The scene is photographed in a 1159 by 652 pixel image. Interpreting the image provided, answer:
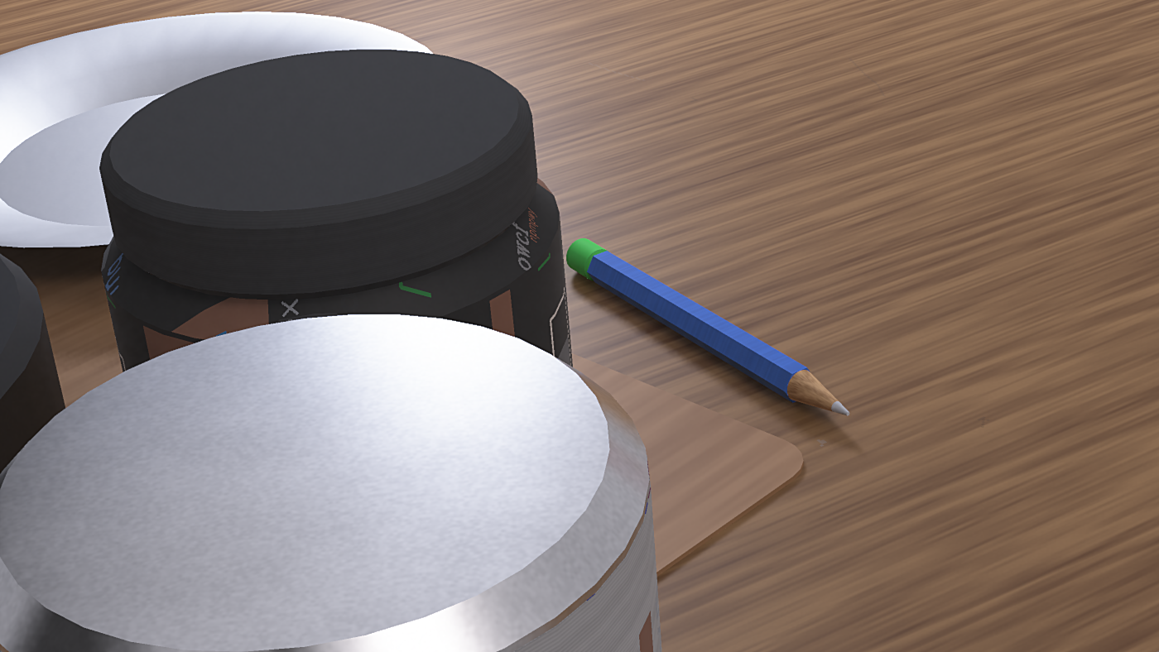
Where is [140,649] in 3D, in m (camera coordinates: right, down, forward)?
(-0.041, 0.031, 0.186)

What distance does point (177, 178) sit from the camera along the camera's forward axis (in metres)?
0.306

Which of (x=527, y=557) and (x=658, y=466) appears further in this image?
(x=658, y=466)

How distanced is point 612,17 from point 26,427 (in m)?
0.304

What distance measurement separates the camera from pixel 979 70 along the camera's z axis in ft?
1.921

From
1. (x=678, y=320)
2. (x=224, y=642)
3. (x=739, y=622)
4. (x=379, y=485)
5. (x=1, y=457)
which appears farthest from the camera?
(x=678, y=320)

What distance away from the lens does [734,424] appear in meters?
0.419

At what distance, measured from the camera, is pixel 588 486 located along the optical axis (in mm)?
204

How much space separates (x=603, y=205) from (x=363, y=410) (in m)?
0.306

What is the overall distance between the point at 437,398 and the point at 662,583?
15.9cm

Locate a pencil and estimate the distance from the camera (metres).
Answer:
(701,326), 0.446 metres

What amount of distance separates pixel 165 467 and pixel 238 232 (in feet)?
0.280

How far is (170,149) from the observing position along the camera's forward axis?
12.47 inches

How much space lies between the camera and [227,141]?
31.8 cm

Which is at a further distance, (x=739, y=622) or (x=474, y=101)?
(x=739, y=622)

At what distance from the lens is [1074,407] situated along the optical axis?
0.417 m

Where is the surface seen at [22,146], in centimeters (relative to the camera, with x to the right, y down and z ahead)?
(-16.3, -5.3, 57.6)

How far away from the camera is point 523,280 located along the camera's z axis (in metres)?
0.313
